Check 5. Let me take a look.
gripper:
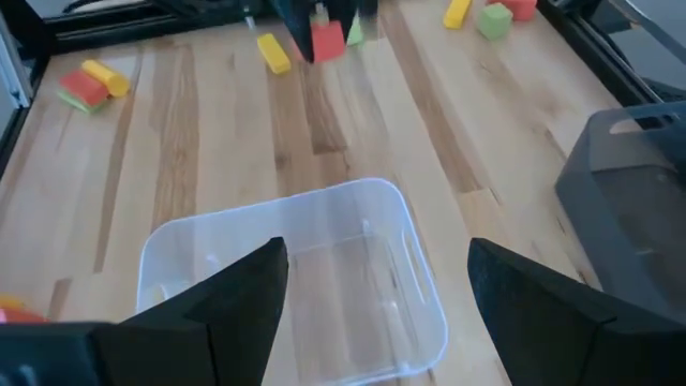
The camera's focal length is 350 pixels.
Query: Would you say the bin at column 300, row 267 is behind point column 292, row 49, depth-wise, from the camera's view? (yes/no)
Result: no
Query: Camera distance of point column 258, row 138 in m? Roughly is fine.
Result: approx. 0.41 meters
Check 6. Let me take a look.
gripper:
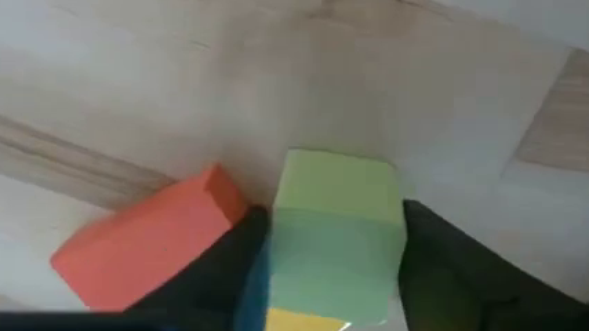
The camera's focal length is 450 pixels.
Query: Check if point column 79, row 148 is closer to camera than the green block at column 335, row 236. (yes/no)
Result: no
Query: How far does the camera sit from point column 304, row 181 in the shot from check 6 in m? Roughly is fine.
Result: approx. 0.10 meters
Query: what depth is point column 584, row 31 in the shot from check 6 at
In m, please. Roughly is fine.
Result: approx. 0.10 meters
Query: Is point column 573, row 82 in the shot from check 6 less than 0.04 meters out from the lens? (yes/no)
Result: no
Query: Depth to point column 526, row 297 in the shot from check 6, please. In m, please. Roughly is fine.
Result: approx. 0.06 meters
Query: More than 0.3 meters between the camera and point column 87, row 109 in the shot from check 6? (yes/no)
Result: no
